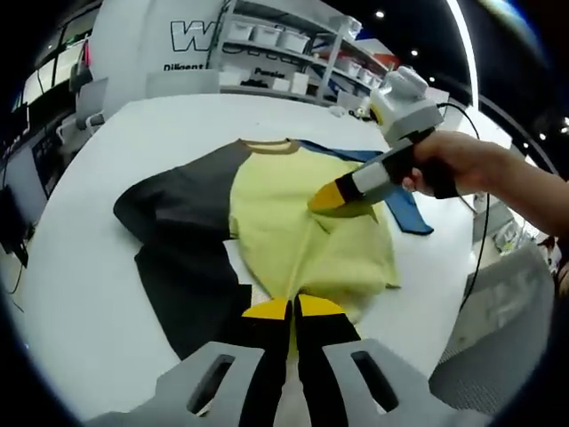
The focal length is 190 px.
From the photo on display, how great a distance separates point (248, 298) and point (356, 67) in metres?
3.377

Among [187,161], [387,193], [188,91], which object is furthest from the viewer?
[188,91]

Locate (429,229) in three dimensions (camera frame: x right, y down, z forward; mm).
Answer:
(256, 29, 273)

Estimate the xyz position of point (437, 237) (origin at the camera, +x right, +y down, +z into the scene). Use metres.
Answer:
(0.276, 0.045, 0.268)

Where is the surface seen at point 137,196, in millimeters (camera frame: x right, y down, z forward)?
(-151, -18, 143)

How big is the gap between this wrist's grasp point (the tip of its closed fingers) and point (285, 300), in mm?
20

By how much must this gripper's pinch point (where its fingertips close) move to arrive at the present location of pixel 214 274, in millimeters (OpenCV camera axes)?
(-54, -4, 7)

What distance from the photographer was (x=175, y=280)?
117 millimetres

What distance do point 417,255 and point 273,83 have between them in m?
2.447

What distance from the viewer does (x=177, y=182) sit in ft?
0.659

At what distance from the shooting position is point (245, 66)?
195.1 cm

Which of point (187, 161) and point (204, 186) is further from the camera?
point (187, 161)

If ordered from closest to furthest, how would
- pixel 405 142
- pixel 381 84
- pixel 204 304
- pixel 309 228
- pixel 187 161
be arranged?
pixel 204 304
pixel 405 142
pixel 309 228
pixel 187 161
pixel 381 84

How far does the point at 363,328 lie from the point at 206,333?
12.2cm

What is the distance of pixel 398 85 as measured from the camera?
5.12 inches

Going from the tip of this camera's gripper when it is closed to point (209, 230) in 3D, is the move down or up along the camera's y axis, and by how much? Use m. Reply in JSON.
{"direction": "up", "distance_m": 0.036}

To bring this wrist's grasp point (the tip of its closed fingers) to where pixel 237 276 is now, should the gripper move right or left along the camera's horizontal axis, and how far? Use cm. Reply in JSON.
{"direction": "left", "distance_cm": 3.8}

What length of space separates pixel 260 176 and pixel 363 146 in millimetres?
459

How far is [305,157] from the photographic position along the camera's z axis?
1.126 ft

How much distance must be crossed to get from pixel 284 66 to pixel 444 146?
3.038 m

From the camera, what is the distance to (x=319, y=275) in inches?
5.18

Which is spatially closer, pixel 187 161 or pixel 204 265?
pixel 204 265

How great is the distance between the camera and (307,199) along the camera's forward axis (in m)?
0.240

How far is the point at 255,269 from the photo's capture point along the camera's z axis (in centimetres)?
14.8

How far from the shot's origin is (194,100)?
0.599m

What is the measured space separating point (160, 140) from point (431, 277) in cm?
51.1

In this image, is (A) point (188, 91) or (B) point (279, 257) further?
(A) point (188, 91)
